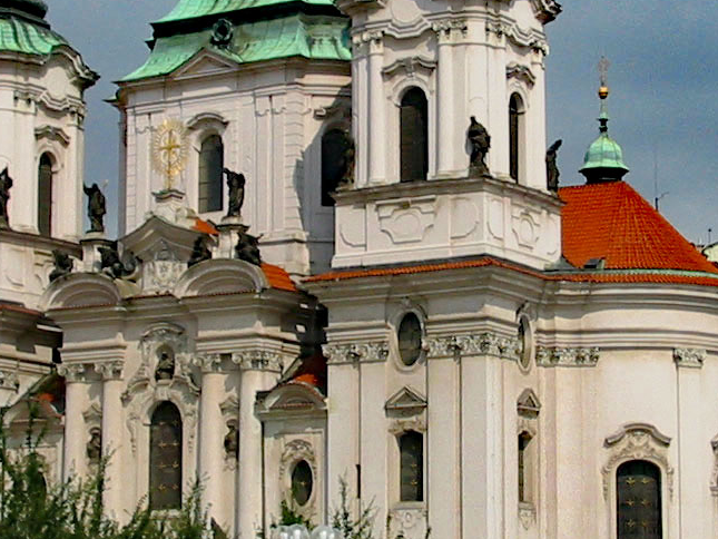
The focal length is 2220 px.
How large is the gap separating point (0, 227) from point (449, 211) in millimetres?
16708

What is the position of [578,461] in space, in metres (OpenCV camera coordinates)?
(6.61, 5.79, 67.03)

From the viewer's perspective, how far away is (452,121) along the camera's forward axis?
65306 millimetres

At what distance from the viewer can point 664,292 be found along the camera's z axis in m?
67.3

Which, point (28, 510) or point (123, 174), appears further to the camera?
point (123, 174)

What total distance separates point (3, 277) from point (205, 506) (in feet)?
35.9

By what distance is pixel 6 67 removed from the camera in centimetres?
7433

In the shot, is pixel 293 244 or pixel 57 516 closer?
pixel 57 516

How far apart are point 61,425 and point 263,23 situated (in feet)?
48.9

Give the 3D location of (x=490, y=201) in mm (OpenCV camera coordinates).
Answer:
(3802, -1983, 64265)

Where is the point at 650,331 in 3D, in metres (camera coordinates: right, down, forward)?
(8.83, 1.87, 67.21)

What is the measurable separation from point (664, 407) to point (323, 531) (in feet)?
94.1

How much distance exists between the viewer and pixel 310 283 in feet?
219

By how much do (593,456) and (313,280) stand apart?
9.97 m

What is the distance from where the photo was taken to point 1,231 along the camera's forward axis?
7296 centimetres

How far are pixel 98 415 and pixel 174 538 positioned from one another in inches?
412

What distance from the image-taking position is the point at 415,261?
6468 cm

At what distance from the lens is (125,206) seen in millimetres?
75793

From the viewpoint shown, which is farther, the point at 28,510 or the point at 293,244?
the point at 293,244

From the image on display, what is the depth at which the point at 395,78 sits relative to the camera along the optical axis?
66.7 m

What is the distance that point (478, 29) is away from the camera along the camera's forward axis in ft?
215
